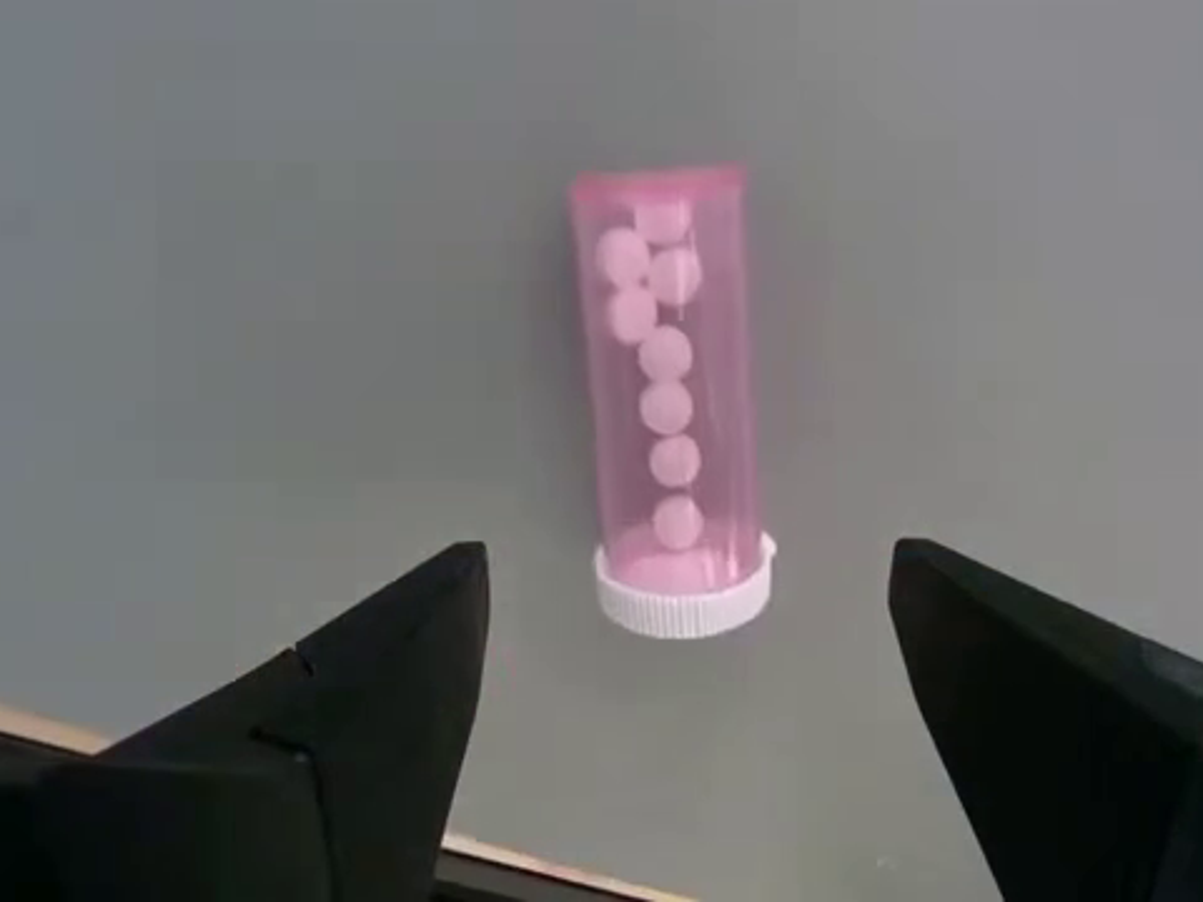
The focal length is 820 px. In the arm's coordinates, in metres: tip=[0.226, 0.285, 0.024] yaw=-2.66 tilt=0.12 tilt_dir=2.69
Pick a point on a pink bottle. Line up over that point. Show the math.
Pink bottle: pixel (690, 549)
Going straight down, the gripper lands at: (697, 531)
Gap right in the image ≈ -0.001 m
Gap up in the image ≈ -0.002 m
Image right, in the arm's axes = (cos(yaw), sin(yaw)) = (cos(-2.66), sin(-2.66)) = (-0.886, -0.463)
Image up, in the arm's axes = (-sin(yaw), cos(yaw)) = (0.463, -0.886)
Move = gap right × image right + gap up × image up = -0.001 × (-0.886, -0.463) + (-0.002) × (0.463, -0.886) = (0.000, 0.002) m
Goal = tip + move = (0.226, 0.285) + (0.000, 0.002) = (0.226, 0.287) m
Length of the move = √(0.000² + 0.002²) = 0.002 m
Lined up already (within 0.02 m)? 0.002 < 0.02, so yes
